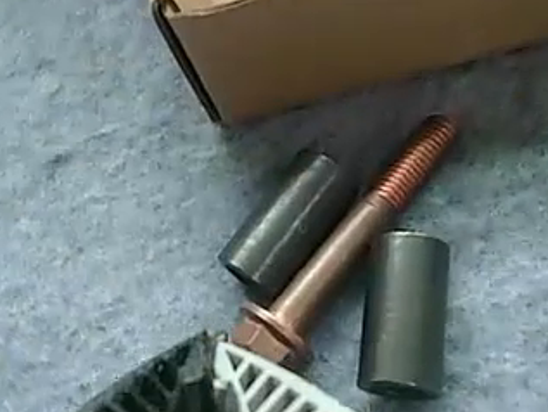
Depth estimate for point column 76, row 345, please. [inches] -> 7.6 inches
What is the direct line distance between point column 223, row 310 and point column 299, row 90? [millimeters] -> 58 millimeters
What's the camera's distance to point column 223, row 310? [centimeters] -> 18.9 centimeters
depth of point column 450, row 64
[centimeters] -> 20.0 centimeters
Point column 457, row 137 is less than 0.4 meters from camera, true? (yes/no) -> Yes
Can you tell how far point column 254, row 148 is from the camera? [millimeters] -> 206 millimeters
